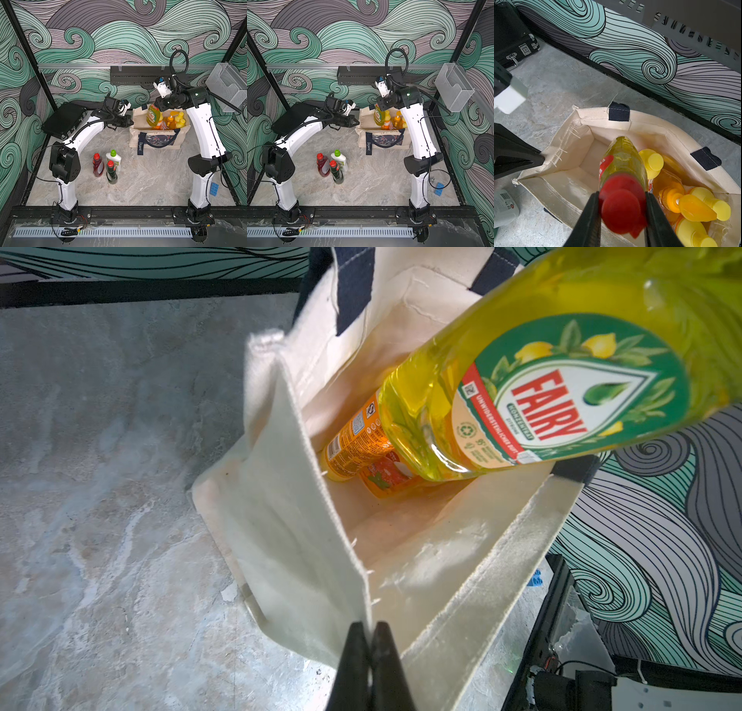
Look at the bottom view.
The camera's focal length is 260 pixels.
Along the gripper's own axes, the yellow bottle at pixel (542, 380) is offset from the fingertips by 3.1 in right, 2.9 in up and 2.3 in forward.
